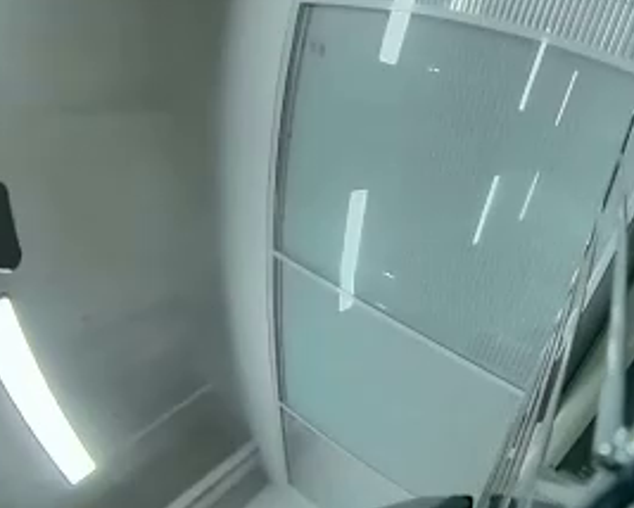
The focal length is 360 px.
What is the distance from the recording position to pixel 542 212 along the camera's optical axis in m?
0.866

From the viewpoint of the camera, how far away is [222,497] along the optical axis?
2.879 m

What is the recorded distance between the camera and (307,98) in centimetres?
144.5

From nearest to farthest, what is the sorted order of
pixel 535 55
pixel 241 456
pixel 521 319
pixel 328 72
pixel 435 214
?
pixel 535 55 → pixel 521 319 → pixel 435 214 → pixel 328 72 → pixel 241 456

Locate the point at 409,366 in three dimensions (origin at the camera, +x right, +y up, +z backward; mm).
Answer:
(359, -462, -1409)

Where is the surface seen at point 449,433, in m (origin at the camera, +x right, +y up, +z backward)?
(0.526, -0.777, -1.357)

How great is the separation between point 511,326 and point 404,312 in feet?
1.427

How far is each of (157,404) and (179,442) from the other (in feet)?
1.413

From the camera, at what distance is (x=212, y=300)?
2513 millimetres

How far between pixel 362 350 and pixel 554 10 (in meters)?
1.436

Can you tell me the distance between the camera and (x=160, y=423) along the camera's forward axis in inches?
113.78

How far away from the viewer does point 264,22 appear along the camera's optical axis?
153.3cm

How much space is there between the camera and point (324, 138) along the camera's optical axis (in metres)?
1.430

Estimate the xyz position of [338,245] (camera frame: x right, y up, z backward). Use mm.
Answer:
(84, 34, -1517)

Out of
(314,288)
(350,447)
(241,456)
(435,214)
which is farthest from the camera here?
(241,456)

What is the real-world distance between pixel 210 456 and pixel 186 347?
3.537 ft

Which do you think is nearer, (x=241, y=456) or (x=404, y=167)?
(x=404, y=167)

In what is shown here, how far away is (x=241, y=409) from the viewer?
2.846 m

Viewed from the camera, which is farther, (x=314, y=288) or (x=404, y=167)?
(x=314, y=288)

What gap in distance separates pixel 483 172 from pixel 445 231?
0.772ft

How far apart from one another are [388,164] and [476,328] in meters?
0.642

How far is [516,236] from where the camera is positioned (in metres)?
0.943
